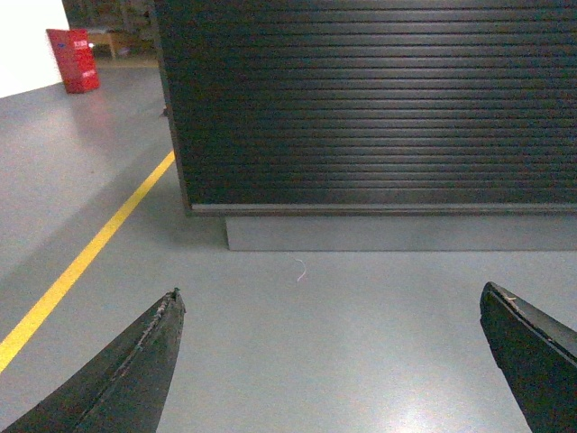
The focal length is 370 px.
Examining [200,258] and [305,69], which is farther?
[200,258]

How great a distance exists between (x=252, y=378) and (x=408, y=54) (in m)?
0.75

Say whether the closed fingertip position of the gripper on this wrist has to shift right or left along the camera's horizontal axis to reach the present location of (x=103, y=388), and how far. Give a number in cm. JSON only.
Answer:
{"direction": "left", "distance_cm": 4.5}

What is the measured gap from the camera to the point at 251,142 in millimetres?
860

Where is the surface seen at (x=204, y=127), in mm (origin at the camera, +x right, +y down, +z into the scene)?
(-215, -225, 839)

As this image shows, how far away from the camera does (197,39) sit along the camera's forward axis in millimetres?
794

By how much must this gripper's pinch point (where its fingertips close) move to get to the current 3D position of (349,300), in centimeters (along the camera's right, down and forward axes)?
(11.7, 16.2, 77.5)

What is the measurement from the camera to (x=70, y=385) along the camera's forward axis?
0.07 meters

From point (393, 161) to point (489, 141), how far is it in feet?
0.78

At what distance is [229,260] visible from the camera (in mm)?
1025

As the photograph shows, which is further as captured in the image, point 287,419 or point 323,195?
point 323,195

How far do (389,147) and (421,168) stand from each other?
0.10 meters

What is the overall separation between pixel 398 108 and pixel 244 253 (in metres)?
0.56

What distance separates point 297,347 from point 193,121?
559mm

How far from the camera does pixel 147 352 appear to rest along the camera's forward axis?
8.1 cm

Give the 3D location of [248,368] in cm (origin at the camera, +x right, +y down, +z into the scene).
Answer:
(-9.9, 29.3, 73.7)

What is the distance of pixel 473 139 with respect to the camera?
2.740 feet

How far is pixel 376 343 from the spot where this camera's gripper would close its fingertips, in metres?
0.74

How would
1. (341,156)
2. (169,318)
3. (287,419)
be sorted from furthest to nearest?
(341,156) > (287,419) > (169,318)

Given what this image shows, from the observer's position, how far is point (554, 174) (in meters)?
0.87

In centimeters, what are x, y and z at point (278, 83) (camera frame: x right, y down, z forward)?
(-4.1, -30.8, 79.0)

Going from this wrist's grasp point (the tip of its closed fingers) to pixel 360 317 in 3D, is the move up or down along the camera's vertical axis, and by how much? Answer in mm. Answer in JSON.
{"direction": "down", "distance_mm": 191}

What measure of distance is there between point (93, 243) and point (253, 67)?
74.6 centimetres

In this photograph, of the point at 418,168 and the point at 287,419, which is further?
the point at 418,168

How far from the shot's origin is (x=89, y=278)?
97.6 cm

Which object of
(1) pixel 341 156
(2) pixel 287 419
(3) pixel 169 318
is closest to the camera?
(3) pixel 169 318

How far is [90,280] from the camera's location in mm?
973
